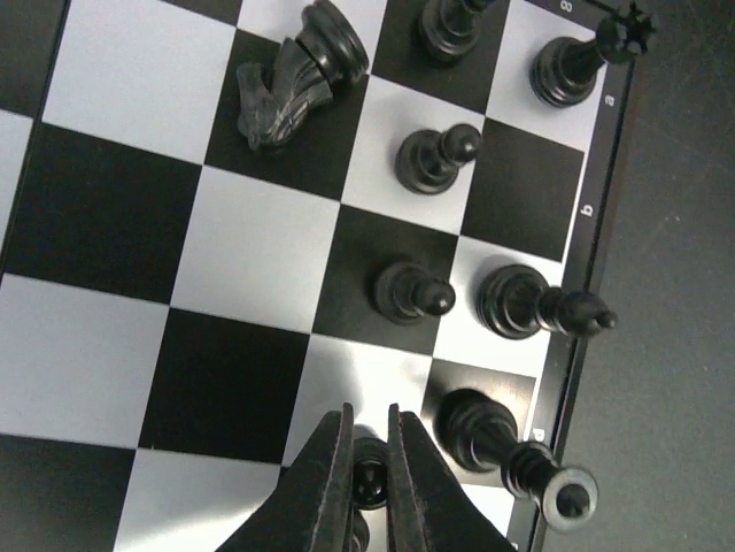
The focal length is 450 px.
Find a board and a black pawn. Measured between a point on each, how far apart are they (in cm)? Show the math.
Board: pixel (187, 315), depth ≈ 9.8 cm
Black pawn: pixel (430, 160), depth ≈ 10.0 cm
Offset across the image ≈ 6.3 cm
Depth offset = 10.0 - 9.8 = 0.2 cm
Distance = sqrt(offset across the image^2 + depth offset^2) = sqrt(6.3^2 + 0.2^2) = 6.3 cm
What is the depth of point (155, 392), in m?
0.097
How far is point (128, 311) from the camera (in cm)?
9.5
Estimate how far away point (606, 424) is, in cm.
14.8
